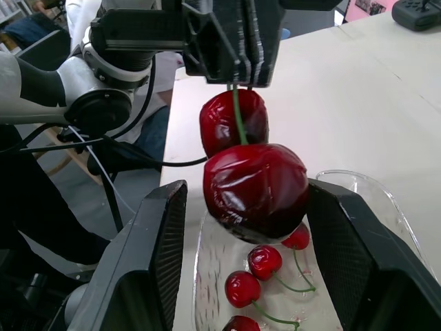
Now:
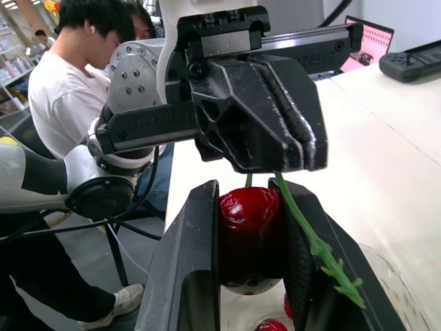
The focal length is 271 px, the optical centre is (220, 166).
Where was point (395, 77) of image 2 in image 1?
[407, 25]
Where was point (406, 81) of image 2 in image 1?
[418, 29]
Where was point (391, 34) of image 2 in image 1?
out of view
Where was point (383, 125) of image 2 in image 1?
[388, 73]
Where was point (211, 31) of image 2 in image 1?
moved
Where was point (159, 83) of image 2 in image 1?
out of view
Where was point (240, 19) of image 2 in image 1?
moved
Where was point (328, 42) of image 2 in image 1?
out of view
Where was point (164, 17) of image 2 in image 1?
out of view
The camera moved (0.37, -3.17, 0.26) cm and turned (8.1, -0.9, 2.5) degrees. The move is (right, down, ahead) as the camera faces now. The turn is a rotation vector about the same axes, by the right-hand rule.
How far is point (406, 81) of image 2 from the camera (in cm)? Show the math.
In image 1: (418, 29)
Lens distortion: small
Without the rotation = (418, 29) rotated by (-8.1, 0.9, -2.5) degrees = (407, 65)
Parallax in y = 65 − 81 = -16 px
Pixels from centre = 65 − 166 = -101 px
Depth = (focal length × move down − pixels from centre × move ahead) ÷ parallax = (271 × (-3.17) − (-101) × 0.26) ÷ (-16) = (-859.07 − (-26.26)) ÷ (-16) = -832.81 ÷ (-16) = 52.1 cm
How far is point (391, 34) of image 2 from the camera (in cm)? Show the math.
In image 1: out of view, so can't triangulate
Depth ≈ 76.7 cm
